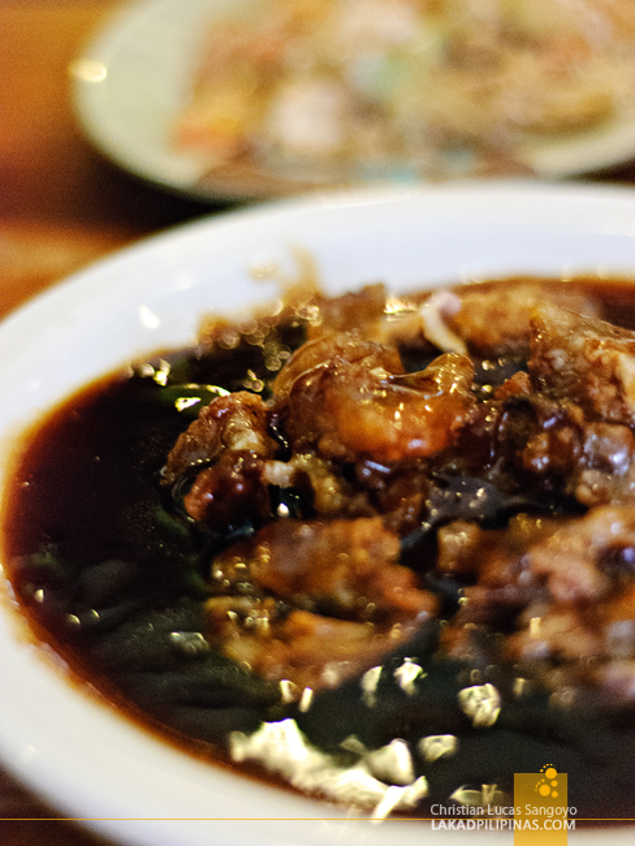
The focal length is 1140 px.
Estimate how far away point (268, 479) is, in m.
0.281
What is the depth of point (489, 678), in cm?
24.8
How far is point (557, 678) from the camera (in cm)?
24.7
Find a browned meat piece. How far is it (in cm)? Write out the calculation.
Location: (316, 591)
Edges: (207, 612), (433, 596)
Size in pixels = √((433 - 207)² + (612 - 596)²) = 227 px
Physical size ≈ 5.2 cm
Depth = focal length × physical size / size in pixels = 1140 × 5.2 / 227 = 26.1 cm
